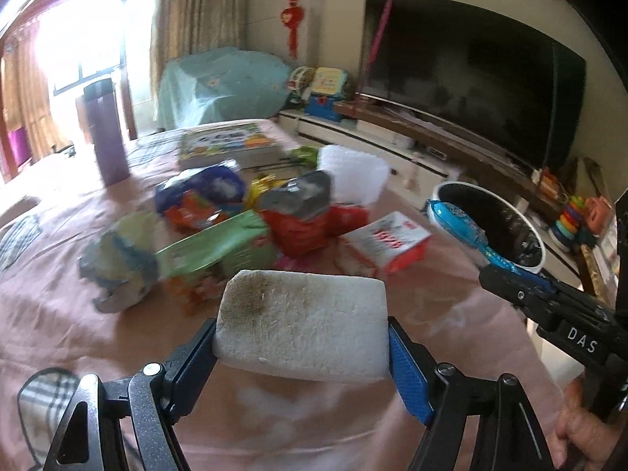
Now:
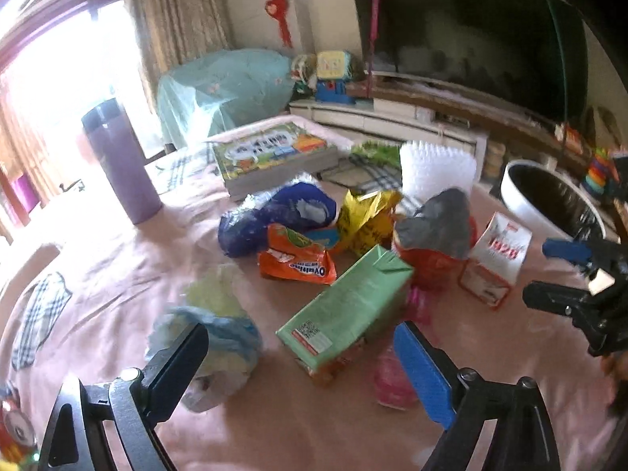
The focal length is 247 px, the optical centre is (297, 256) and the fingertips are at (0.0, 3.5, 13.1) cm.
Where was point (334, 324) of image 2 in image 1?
[195, 254]
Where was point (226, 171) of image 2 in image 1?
[183, 154]
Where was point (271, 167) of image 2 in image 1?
[216, 155]
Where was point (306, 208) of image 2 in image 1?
[221, 184]
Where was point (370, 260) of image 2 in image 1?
[238, 218]
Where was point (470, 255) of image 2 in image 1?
[345, 236]
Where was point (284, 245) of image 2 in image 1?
[192, 206]
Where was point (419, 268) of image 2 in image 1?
[274, 228]
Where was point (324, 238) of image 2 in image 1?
[232, 209]
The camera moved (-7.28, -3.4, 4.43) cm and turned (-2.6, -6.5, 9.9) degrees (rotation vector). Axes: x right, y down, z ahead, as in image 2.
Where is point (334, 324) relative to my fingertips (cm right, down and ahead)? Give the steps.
Same point in image 1: (195, 254)
Lens distortion: too large to triangulate
Estimated depth ≈ 12.6 cm
Right of the camera = (x - centre x) · depth / focal length = (334 - 297) · 12.6 / 247 = 1.9 cm
Down from the camera = (y - centre y) · depth / focal length = (324 - 256) · 12.6 / 247 = 3.5 cm
Offset = (right, down, depth) - fingertips = (1.9, 3.5, 12.6) - (0.0, 3.5, 13.1) = (1.9, 0.0, -0.5) cm
Between the fingers? yes
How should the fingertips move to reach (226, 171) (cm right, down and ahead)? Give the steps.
Same point in image 1: (183, 154)
Lens distortion: too large to triangulate
Estimated depth ≈ 29.7 cm
Right of the camera ≈ -9.2 cm
Down from the camera ≈ -10.9 cm
Offset = (right, down, depth) - fingertips = (-9.2, -10.9, 29.7) - (0.0, 3.5, 13.1) = (-9.2, -14.4, 16.6) cm
Between the fingers? no
